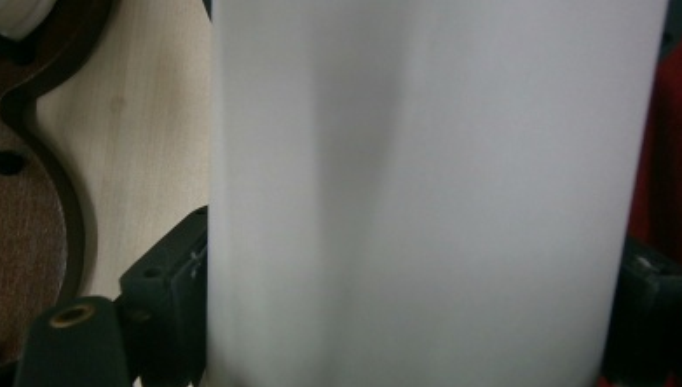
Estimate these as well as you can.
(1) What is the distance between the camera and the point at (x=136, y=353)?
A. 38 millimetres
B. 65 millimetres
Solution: B.
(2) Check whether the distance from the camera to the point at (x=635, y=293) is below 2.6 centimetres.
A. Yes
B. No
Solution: B.
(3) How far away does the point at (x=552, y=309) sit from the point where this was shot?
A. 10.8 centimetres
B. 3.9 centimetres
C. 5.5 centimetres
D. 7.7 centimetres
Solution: C.
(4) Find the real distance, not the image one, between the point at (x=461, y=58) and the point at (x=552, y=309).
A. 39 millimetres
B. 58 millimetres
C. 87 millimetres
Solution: A.
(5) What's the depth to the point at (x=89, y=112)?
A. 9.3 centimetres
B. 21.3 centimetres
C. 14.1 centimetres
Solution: C.
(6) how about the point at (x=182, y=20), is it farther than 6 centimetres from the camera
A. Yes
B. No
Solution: A.
